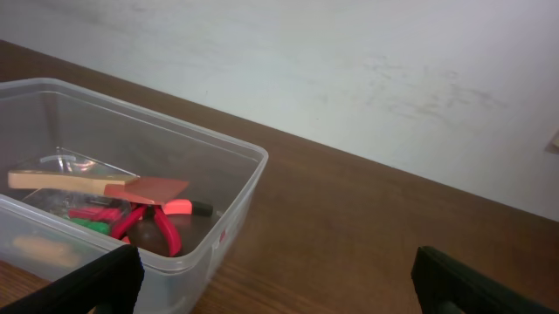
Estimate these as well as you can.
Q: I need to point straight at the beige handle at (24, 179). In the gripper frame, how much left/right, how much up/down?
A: left: 27.3cm, down: 7.7cm
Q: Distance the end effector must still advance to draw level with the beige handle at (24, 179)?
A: about 19.0cm
